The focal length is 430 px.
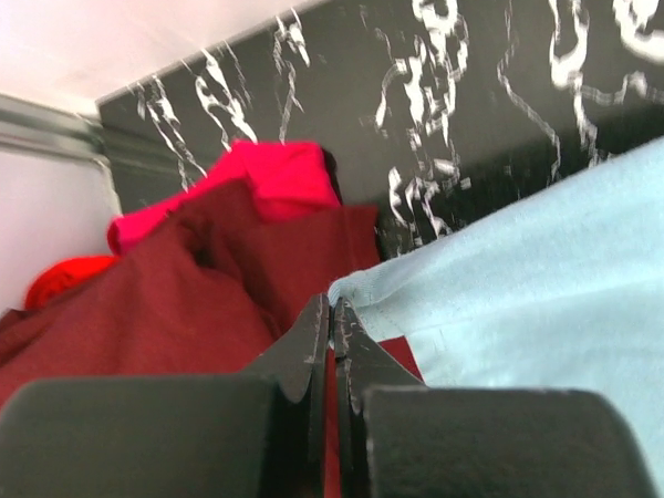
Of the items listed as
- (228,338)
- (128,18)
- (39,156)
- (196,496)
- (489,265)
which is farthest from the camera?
(39,156)

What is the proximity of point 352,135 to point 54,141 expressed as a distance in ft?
0.795

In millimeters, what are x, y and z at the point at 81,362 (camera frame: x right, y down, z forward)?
(-141, 64, 243)

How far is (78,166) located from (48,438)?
0.407 m

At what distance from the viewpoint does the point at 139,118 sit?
13.52 inches

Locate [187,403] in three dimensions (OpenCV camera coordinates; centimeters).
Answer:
(-1.3, 1.4, 3.8)

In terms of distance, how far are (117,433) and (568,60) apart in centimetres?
29.1

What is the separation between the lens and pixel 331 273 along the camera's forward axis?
25.3 centimetres

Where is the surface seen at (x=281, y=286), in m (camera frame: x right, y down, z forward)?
(-0.029, 0.021, 0.249)

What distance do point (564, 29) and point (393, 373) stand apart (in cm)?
25.5

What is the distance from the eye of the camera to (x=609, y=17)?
0.786 feet

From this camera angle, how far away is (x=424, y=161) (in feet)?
0.901

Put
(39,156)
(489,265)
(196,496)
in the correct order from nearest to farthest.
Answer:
1. (196,496)
2. (489,265)
3. (39,156)

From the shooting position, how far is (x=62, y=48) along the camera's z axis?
27.9 centimetres

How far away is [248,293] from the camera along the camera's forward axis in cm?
24.8

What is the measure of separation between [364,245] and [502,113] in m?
0.116

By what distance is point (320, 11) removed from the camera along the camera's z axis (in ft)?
0.961

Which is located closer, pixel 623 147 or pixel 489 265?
pixel 489 265

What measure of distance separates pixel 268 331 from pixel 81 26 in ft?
0.712

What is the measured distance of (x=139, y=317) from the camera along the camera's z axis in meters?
0.245

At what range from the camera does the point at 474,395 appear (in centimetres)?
3.5

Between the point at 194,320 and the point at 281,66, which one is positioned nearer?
the point at 194,320

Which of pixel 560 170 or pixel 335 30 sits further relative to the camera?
pixel 335 30
